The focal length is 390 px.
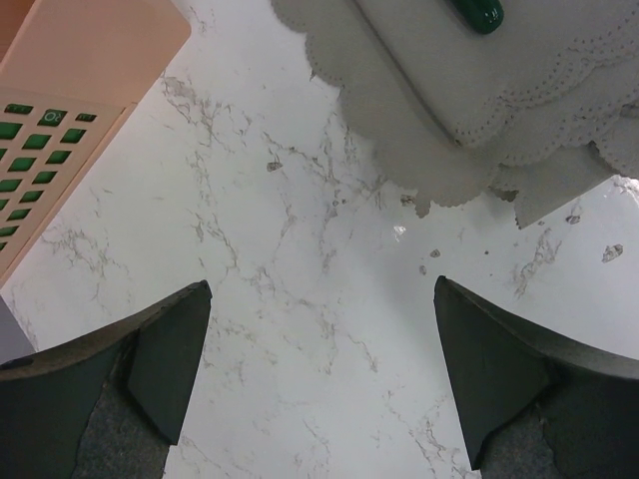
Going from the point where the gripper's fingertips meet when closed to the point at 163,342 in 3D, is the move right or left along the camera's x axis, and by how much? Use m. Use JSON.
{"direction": "left", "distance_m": 0.042}

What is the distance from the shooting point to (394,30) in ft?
0.639

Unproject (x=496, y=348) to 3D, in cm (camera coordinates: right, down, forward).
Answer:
(4.2, 2.6, 9.5)

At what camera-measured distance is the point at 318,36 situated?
218 mm

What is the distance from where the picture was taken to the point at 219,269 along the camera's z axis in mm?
270

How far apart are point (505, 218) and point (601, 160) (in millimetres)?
50

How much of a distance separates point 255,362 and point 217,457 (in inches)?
3.71

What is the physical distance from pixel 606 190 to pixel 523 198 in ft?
0.148

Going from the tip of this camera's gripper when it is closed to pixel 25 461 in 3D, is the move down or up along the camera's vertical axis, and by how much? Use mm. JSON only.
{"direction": "down", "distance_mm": 16}

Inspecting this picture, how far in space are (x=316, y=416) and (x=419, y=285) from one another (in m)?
0.119

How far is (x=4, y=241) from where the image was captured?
297 mm

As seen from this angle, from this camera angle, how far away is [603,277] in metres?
0.198

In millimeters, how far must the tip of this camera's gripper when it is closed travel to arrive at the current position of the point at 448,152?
103

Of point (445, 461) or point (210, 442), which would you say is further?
point (210, 442)

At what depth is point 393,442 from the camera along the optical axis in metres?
0.252

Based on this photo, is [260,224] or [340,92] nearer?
[340,92]

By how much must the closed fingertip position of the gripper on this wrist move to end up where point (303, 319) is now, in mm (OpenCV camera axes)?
(-13, 33, 107)

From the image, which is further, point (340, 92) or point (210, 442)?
point (210, 442)

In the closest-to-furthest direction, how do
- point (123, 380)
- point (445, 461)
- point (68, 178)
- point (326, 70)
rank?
point (123, 380) < point (326, 70) < point (445, 461) < point (68, 178)

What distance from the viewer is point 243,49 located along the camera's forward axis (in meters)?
0.236

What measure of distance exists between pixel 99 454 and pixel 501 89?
0.205 metres

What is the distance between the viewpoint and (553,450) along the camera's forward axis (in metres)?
0.072

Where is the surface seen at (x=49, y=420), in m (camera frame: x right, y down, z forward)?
(-0.045, 0.029, 0.063)

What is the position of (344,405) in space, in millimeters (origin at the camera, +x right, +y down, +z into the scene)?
(13, 109, 258)

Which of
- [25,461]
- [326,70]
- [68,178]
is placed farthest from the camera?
[68,178]

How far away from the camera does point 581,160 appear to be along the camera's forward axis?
0.179 meters

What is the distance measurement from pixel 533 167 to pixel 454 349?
108 millimetres
